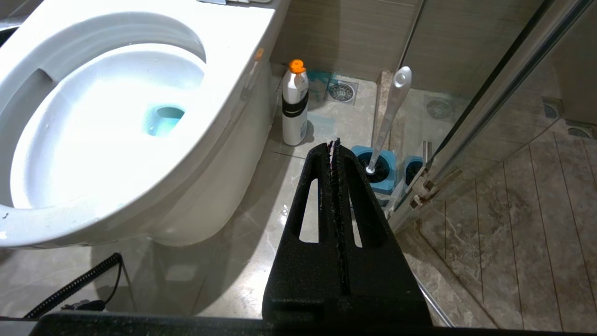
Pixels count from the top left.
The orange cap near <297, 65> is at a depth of 66 cm.
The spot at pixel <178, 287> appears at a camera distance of 67 cm.
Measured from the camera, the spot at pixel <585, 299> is 66 cm away.
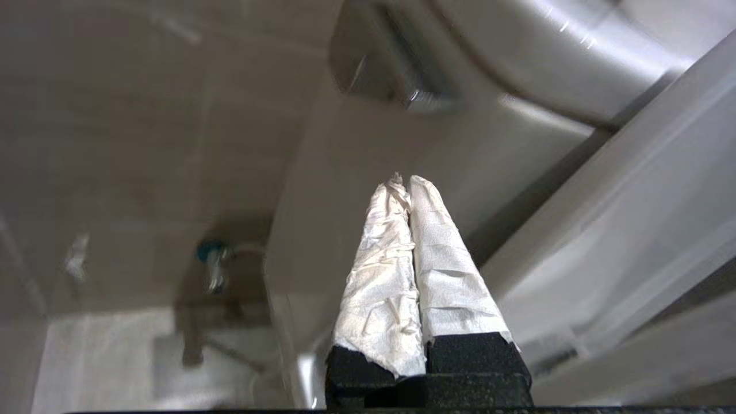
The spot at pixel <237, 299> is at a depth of 78 cm.
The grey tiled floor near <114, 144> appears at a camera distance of 41 cm.
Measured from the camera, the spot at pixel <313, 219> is 31 cm away.
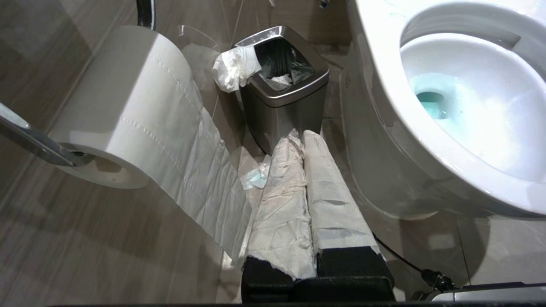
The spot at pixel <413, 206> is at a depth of 65 cm.
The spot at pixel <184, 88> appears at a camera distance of 22 cm.
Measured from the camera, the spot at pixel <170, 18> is 40 cm away.
